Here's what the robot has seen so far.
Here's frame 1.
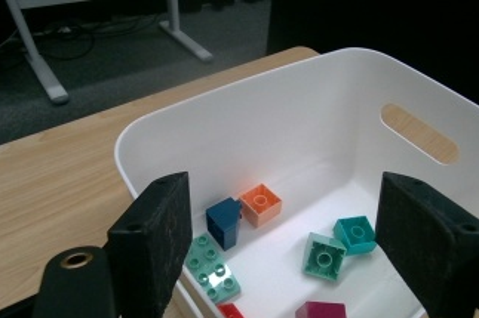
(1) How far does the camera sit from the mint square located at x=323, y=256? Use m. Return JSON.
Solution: {"result_m": 0.297}
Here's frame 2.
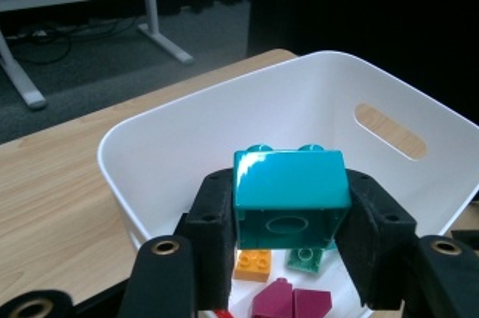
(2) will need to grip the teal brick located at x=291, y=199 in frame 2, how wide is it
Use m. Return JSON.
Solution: {"result_m": 0.032}
